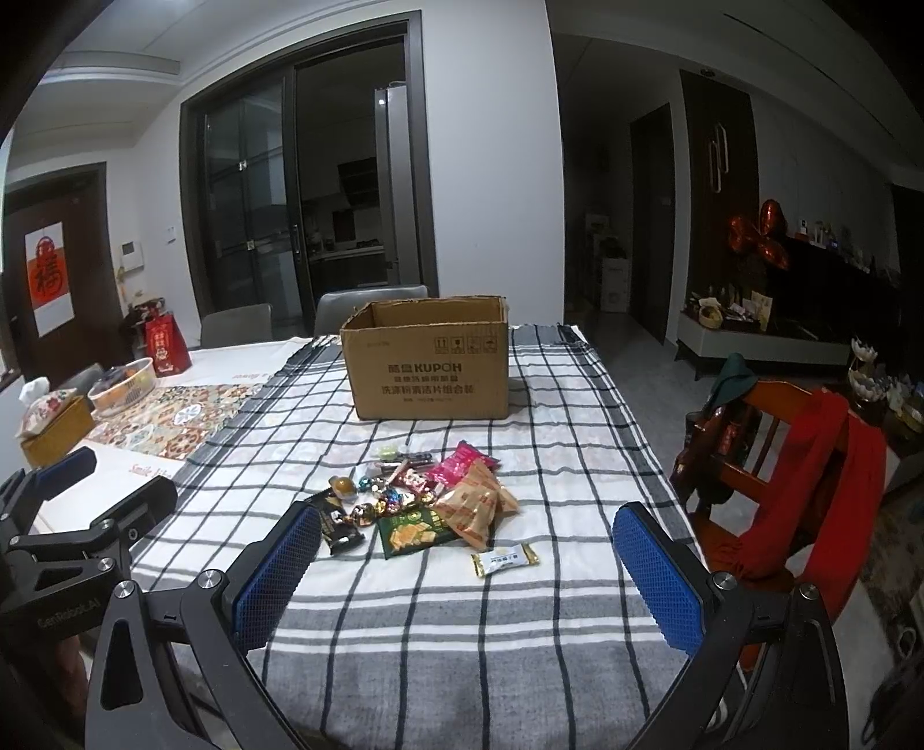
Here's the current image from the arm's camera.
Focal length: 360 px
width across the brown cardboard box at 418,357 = 0.227 m
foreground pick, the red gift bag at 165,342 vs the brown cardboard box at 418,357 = The brown cardboard box
